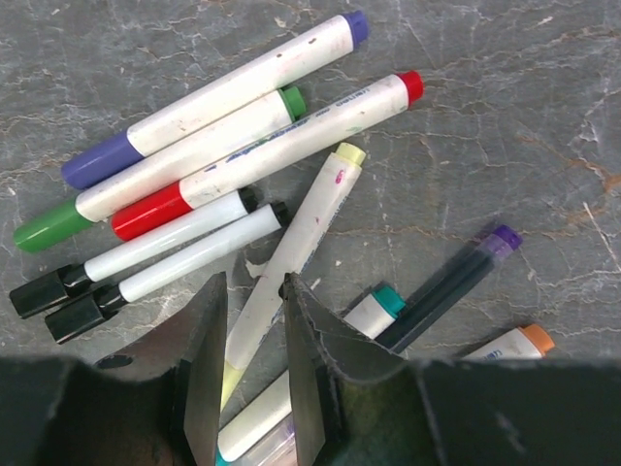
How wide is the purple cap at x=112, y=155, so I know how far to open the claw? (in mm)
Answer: Best guess: 12 mm.
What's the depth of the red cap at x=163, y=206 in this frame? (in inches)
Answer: It's roughly 6.1 in from the lens.
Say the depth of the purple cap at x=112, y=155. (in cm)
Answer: Close to 15.5 cm.
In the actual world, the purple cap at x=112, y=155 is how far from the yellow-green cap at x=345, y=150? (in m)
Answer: 0.085 m
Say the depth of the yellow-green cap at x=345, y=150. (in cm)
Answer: 14.9 cm or so.
